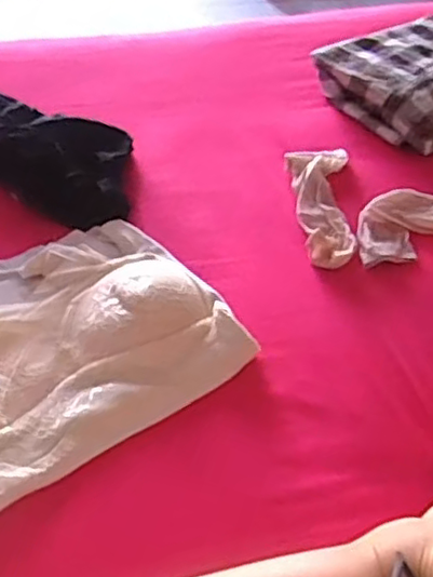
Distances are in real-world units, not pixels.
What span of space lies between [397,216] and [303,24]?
40.6cm

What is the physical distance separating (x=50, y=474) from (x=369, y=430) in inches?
10.78

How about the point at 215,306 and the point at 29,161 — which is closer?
the point at 215,306

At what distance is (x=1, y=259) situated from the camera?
0.696 meters

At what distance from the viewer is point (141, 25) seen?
2.037 m

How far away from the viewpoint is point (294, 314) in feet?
2.224

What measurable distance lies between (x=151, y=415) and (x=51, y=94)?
47.5 centimetres

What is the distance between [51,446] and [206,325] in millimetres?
173

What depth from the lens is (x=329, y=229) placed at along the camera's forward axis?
73.9 centimetres

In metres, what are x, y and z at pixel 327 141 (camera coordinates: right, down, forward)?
(0.134, -0.178, 0.854)

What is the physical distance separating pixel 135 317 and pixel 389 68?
49.0cm

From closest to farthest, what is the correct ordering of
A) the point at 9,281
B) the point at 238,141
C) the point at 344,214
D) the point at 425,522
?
the point at 425,522 < the point at 9,281 < the point at 344,214 < the point at 238,141

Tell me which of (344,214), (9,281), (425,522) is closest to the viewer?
(425,522)

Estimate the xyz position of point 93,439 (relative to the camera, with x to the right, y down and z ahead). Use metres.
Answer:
(-0.102, 0.124, 0.574)

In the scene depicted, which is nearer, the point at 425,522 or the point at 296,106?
the point at 425,522

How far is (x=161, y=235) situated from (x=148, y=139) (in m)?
0.139

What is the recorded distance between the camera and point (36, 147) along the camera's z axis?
29.10 inches

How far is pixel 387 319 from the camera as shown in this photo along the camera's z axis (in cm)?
67.5

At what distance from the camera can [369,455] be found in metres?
0.605

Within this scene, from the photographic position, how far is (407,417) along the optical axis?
0.623 meters

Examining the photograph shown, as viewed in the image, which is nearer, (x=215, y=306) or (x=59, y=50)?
(x=215, y=306)

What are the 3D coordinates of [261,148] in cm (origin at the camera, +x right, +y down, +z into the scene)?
(5.3, -16.6, 83.5)

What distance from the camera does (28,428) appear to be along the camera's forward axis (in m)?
0.572
